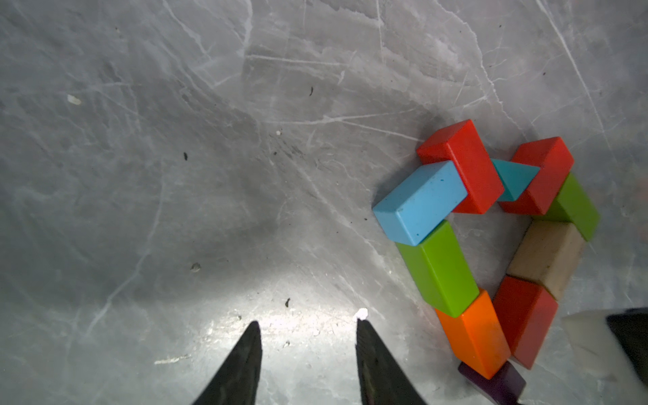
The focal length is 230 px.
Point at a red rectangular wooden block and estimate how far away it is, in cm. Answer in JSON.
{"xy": [525, 305], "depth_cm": 19.2}
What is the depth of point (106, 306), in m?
0.122
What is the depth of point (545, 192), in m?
0.187
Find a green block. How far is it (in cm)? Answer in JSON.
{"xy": [435, 260], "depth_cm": 15.6}
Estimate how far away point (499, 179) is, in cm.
16.9
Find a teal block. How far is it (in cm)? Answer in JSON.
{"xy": [516, 174], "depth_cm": 17.7}
